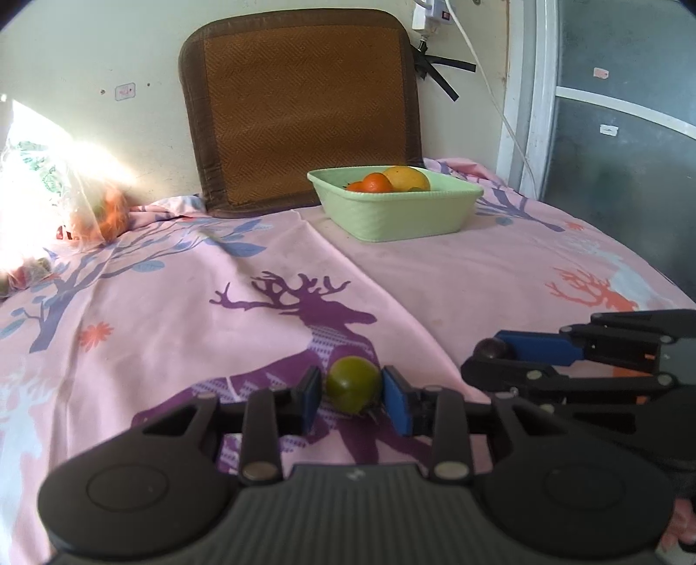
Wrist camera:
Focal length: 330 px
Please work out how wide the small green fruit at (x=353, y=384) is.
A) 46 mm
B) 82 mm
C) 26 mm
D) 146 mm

C

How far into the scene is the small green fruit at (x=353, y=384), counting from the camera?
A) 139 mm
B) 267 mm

A

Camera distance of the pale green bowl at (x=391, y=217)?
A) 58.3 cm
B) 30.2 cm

B

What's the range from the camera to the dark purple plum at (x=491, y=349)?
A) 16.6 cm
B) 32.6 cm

A

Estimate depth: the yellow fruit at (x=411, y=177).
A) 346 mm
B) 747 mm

A

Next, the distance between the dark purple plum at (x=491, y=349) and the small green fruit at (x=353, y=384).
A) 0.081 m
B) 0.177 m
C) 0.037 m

A

